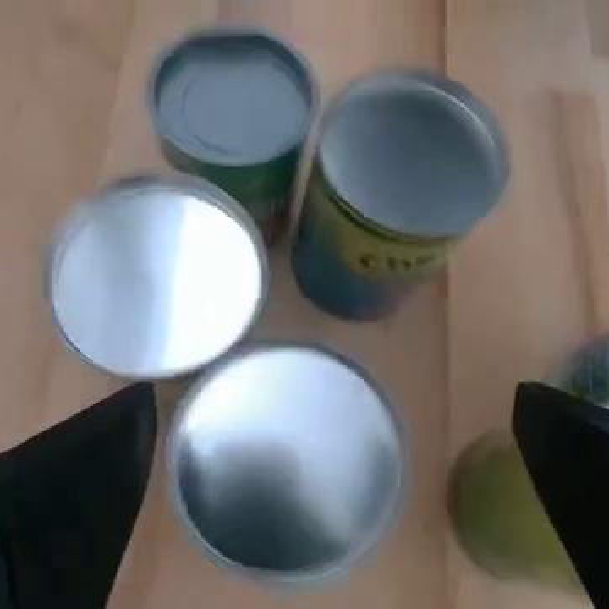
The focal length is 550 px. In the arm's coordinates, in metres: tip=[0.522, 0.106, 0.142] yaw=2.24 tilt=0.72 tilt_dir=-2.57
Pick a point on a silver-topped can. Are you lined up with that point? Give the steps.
Silver-topped can: pixel (288, 449)
Spot straight below the gripper: (316, 433)
Gap right in the image ≈ -0.009 m
Gap up in the image ≈ -0.005 m
Image right, in the arm's axes = (cos(yaw), sin(yaw)) = (cos(2.24), sin(2.24)) = (-0.620, 0.784)
Image up, in the arm's axes = (-sin(yaw), cos(yaw)) = (-0.784, -0.620)
Move = gap right × image right + gap up × image up = -0.009 × (-0.620, 0.784) + (-0.005) × (-0.784, -0.620) = (0.009, -0.004) m
Goal = tip + move = (0.522, 0.106) + (0.009, -0.004) = (0.531, 0.102) m
Distance to move = √(0.009² + (-0.004)²) = 0.010 m
Lined up (within 0.02 m)? 0.010 < 0.02, so yes
